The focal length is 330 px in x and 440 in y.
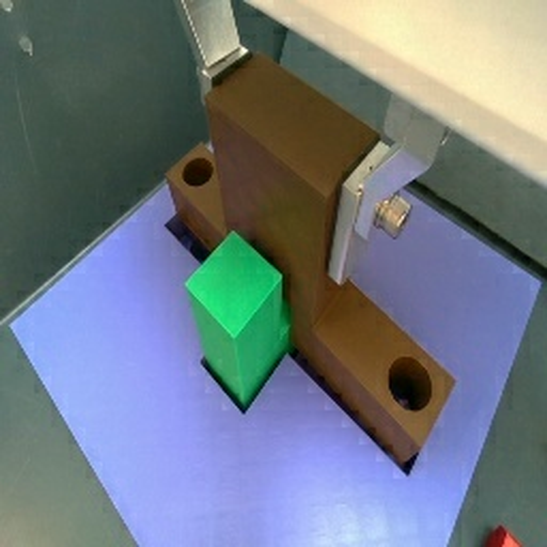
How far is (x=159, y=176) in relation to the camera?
0.323 m

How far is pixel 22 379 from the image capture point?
234 mm

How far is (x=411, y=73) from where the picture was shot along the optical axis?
6.7 centimetres

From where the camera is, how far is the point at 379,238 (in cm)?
22.2

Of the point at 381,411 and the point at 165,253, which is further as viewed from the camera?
the point at 165,253

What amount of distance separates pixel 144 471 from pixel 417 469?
0.132 m

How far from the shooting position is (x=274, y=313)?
0.154 meters

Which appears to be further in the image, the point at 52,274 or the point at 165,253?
the point at 52,274

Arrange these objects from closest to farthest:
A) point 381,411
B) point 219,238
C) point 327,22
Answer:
point 327,22 → point 381,411 → point 219,238

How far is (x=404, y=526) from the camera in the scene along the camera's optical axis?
14.9cm

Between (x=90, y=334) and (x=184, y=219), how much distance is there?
80 mm

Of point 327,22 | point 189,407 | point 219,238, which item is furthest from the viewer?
point 219,238

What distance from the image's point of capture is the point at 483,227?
29.5cm

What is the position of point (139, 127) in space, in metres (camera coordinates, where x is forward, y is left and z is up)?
(0.295, 0.113, 0.097)

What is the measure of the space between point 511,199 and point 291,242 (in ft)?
0.797

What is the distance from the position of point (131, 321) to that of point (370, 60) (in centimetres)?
16.9

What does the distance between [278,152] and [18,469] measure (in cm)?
22.3

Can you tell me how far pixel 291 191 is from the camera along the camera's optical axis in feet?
0.386

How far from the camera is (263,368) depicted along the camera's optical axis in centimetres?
17.4

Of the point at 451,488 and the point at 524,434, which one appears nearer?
the point at 451,488

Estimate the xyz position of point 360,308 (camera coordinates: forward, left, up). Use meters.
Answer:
(0.172, -0.048, -0.014)

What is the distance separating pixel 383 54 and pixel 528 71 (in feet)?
0.084

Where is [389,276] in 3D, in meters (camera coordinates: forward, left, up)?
(0.209, -0.077, -0.002)
